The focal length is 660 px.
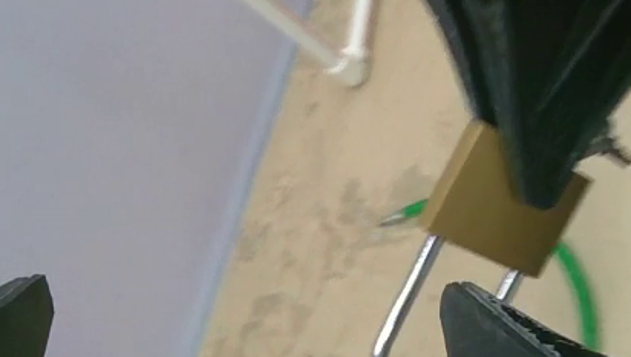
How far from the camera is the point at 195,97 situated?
2.946 feet

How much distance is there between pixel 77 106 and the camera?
0.773 meters

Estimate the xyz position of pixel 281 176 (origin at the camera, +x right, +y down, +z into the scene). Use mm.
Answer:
(-48, -2, 889)

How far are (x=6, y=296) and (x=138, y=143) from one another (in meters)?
0.737

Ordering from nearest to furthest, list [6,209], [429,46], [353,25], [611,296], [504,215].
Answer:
[504,215], [611,296], [6,209], [429,46], [353,25]

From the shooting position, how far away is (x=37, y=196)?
2.429 feet

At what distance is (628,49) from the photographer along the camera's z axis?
0.748ft

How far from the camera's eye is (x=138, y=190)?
837 millimetres

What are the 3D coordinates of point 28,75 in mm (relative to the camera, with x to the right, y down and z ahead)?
(-326, -116, 728)

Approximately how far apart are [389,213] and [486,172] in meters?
0.500

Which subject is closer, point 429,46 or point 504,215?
point 504,215

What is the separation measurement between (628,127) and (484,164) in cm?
41.9

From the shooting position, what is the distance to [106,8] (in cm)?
79.7

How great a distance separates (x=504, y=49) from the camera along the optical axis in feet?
0.710

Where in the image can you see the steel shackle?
(408, 334)

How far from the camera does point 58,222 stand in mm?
760

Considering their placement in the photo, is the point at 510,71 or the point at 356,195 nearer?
the point at 510,71

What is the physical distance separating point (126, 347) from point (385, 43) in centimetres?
51.2
